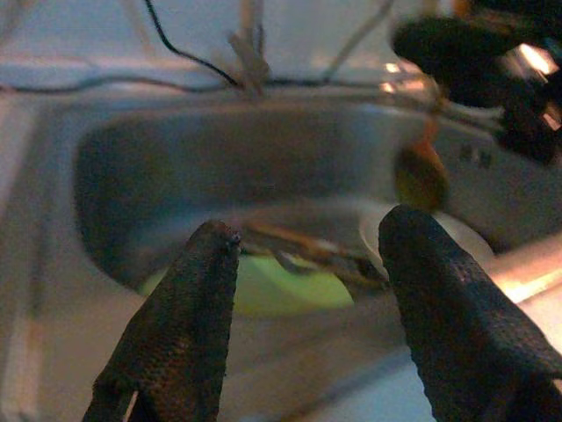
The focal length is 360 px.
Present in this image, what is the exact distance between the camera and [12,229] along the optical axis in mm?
196

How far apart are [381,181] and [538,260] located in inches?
14.20

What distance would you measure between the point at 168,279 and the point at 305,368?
0.271ft

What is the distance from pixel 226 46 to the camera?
1.641ft

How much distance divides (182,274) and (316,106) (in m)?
0.48

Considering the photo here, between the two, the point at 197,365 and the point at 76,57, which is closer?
the point at 197,365

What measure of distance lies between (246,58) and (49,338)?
40.0 centimetres

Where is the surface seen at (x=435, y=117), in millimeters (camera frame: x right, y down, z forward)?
(222, -137, 517)

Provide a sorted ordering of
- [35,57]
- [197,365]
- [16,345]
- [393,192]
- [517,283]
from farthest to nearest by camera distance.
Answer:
[393,192] → [35,57] → [517,283] → [16,345] → [197,365]

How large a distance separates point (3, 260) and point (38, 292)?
0.03 meters

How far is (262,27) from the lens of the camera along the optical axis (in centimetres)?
52.4

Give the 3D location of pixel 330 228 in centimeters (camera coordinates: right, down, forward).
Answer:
(7.3, 2.6, 55.6)

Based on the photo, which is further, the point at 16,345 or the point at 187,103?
the point at 187,103

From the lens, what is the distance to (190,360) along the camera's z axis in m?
0.06

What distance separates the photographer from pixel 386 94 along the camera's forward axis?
0.60 meters

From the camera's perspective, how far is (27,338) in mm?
136

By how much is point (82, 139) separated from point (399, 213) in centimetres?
33.4

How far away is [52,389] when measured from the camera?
12.1 cm

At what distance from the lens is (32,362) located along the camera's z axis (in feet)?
0.42

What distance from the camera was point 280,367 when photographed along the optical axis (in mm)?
134

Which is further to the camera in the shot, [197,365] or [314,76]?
[314,76]

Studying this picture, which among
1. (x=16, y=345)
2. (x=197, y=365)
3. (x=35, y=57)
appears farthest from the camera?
(x=35, y=57)

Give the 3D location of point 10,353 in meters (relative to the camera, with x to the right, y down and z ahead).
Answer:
(-0.100, 0.052, 0.130)
